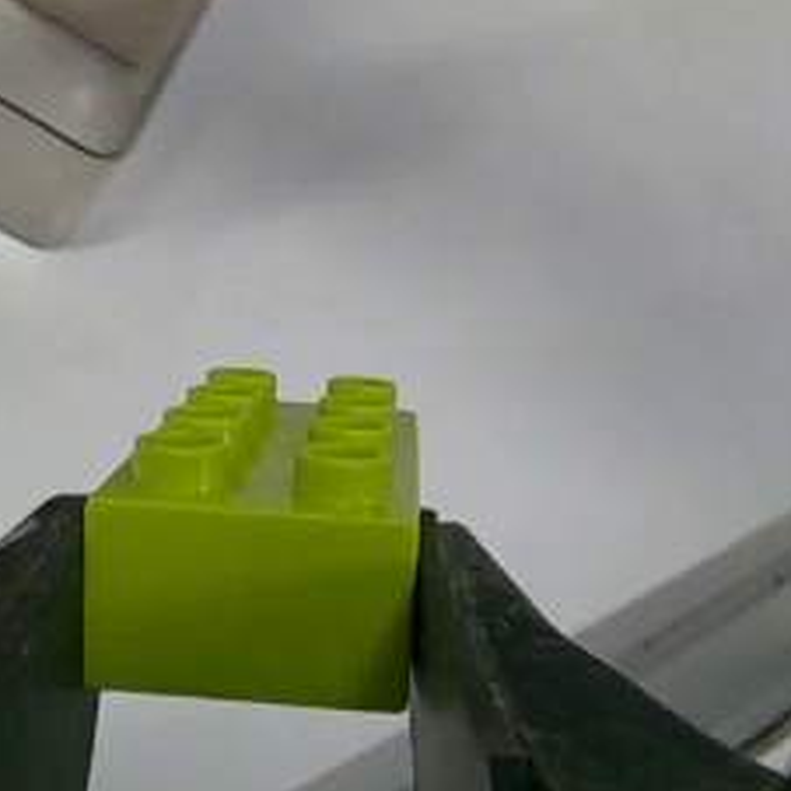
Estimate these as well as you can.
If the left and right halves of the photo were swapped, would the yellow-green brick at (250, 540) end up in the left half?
no
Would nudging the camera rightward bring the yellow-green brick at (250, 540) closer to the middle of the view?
no
